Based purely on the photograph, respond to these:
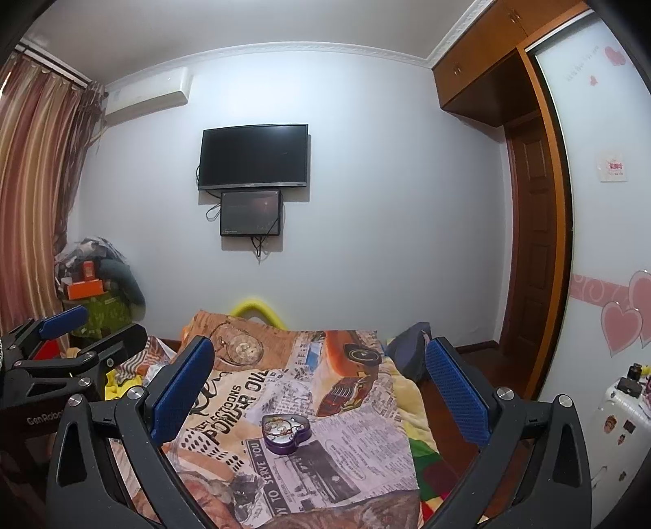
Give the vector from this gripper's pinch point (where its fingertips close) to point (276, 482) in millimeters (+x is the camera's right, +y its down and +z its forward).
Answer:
(-67, 308, 165)

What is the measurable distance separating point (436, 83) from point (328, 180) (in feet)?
4.382

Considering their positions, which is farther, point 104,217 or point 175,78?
point 104,217

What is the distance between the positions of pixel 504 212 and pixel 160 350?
2.610 m

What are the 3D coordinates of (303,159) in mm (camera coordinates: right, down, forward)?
(-88, -691, 1485)

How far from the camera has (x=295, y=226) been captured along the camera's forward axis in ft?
5.257

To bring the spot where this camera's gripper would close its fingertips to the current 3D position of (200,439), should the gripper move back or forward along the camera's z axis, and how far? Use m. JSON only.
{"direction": "forward", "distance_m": 0.215}

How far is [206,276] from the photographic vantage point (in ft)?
5.270

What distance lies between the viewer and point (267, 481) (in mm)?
295

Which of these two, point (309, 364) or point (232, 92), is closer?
point (309, 364)

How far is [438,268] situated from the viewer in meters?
1.706

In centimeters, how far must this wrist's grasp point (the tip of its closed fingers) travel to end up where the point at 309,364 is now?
77.6

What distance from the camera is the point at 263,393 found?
0.542 m

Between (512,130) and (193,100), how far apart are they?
8.535 feet

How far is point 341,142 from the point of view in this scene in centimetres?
154.6

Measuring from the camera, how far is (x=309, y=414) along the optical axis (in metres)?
0.506

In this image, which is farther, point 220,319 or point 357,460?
point 220,319

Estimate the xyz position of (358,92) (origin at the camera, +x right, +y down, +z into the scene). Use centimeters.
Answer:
(29.8, -129.0, 149.8)

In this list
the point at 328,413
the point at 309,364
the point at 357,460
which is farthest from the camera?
the point at 309,364

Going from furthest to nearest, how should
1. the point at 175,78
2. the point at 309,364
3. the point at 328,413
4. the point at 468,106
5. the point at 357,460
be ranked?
the point at 468,106 → the point at 175,78 → the point at 309,364 → the point at 328,413 → the point at 357,460

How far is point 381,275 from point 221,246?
1092 millimetres

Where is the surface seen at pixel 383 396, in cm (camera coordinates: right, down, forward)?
(17.3, 33.6, 58.6)

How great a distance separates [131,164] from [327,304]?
1.879m

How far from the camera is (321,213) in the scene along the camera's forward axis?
5.256ft

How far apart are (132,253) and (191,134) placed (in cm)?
99.1

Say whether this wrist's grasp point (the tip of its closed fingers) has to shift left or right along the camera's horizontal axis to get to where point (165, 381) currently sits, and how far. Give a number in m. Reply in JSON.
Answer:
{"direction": "left", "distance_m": 0.057}

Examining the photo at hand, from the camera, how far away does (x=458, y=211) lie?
166.0cm
